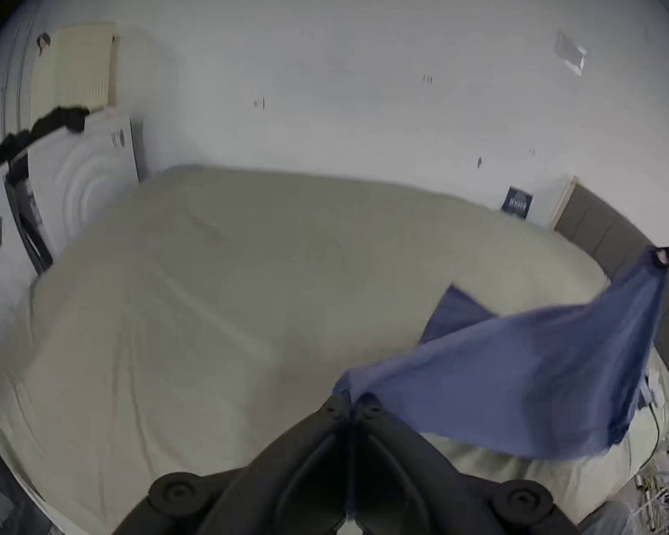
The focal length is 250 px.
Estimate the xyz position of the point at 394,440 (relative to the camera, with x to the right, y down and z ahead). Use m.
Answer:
(0.019, 0.055, 0.065)

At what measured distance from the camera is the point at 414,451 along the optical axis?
0.058 m

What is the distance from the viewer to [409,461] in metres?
0.053

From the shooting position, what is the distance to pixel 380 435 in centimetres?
6.9

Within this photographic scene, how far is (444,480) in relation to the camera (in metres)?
0.043

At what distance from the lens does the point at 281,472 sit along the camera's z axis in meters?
0.050

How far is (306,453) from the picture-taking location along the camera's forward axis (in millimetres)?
60

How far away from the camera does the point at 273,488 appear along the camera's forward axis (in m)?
0.042

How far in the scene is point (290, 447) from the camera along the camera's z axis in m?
0.062

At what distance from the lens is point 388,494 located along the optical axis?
0.182 feet

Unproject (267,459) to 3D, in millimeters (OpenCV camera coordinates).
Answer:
(-21, 54, 55)
